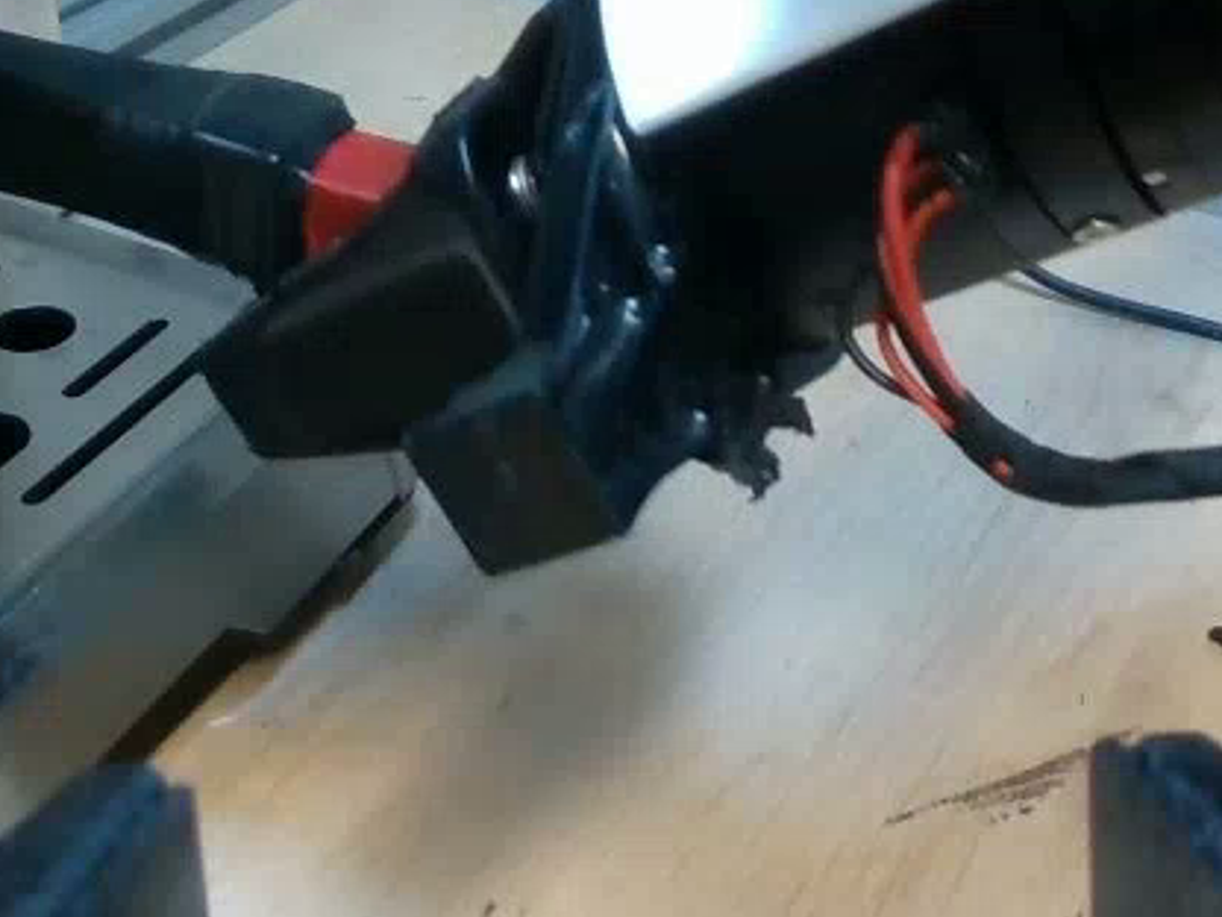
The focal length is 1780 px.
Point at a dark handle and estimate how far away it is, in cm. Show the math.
Position in the image: (198, 160)
Opposite edges: (73, 210), (123, 56)
Span in pixels = sqrt((123 - 73)^2 + (210 - 56)^2) = 162 px
Physical span: about 2.4 cm
Depth = focal length * physical span / span in pixels = 1780 * 2.4 / 162 = 26.4 cm
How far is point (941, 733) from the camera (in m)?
0.39
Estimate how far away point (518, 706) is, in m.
0.39
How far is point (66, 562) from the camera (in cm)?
33.9
